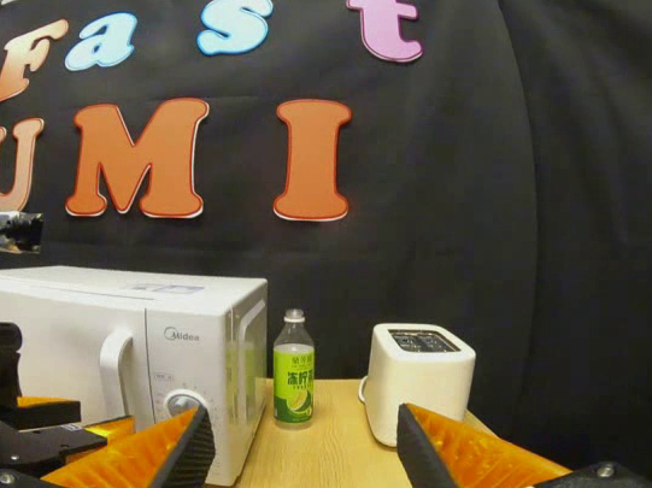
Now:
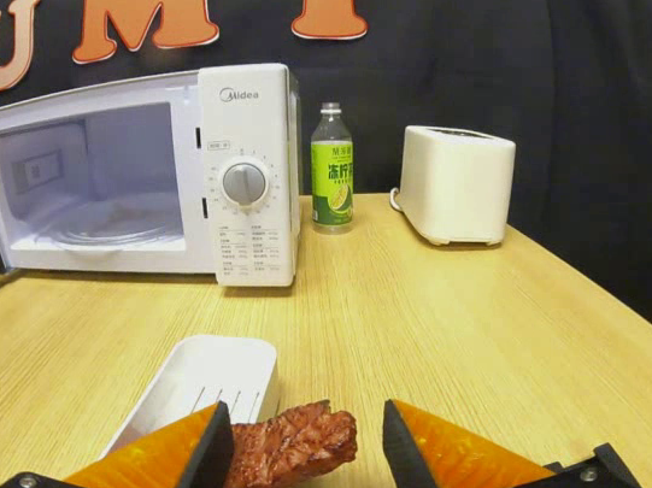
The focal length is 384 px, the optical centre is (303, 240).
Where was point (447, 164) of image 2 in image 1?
[401, 379]
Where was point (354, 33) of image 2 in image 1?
[335, 214]
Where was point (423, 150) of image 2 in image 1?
[381, 362]
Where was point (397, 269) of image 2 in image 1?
[341, 469]
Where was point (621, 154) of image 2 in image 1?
[603, 318]
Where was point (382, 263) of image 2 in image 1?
[328, 463]
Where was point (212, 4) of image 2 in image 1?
[198, 172]
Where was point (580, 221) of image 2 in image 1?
[559, 387]
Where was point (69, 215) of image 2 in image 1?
hidden
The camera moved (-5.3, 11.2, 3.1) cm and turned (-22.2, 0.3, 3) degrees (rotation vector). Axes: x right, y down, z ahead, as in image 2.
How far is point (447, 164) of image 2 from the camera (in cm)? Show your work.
Same point in image 1: (401, 379)
Lens distortion: too large to triangulate
Estimated depth ≈ 43.1 cm
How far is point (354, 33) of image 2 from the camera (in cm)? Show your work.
Same point in image 1: (335, 214)
Lens distortion: too large to triangulate
Estimated depth ≈ 65.2 cm
